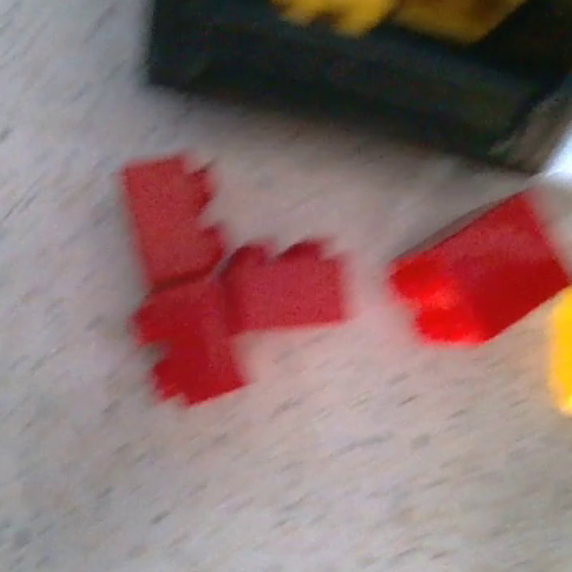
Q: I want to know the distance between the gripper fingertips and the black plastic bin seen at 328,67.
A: Around 12.3cm to the black plastic bin seen at 328,67.
